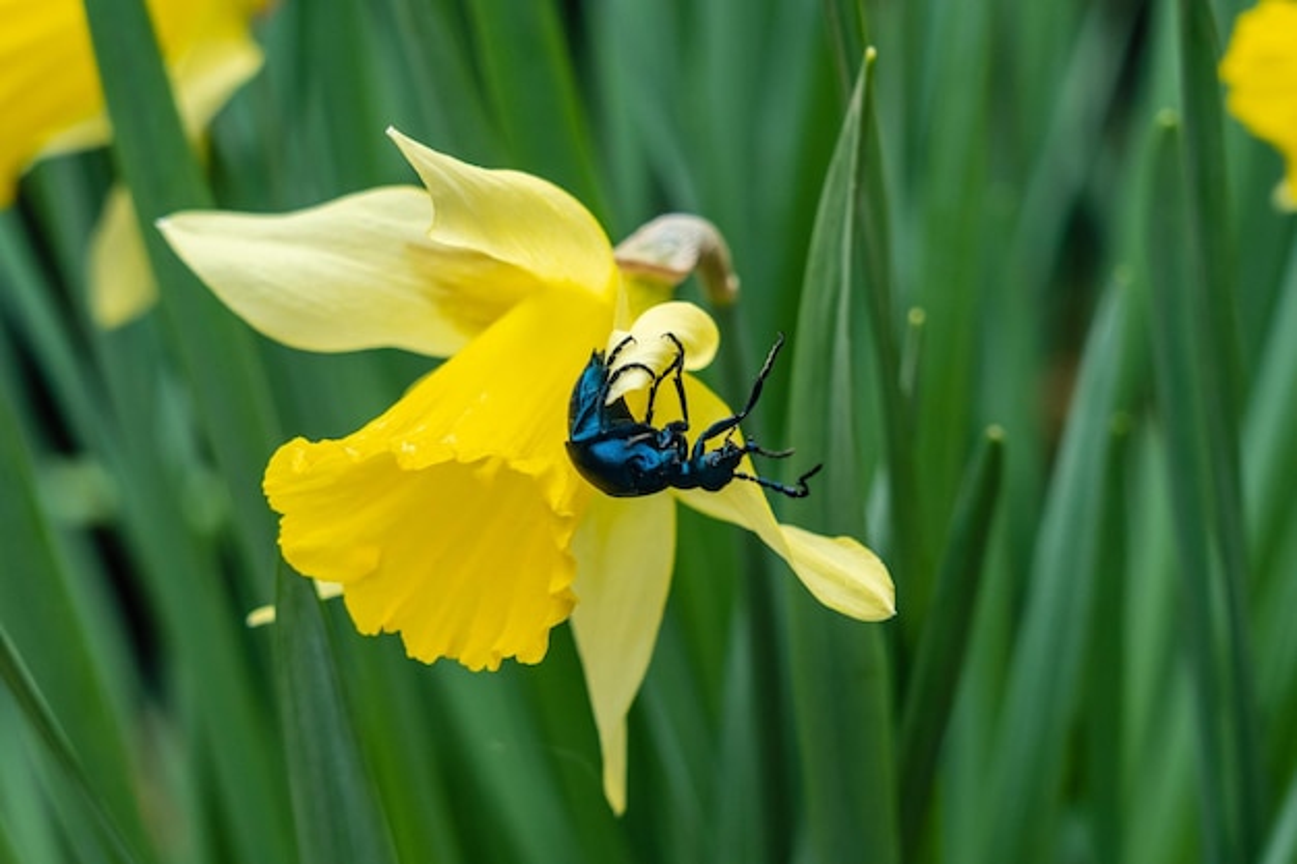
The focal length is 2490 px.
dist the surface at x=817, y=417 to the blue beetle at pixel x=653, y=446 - 28 mm.
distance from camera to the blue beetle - 281 mm.
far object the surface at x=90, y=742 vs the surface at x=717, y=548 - The surface at x=717, y=548.
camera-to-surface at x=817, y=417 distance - 301 mm.
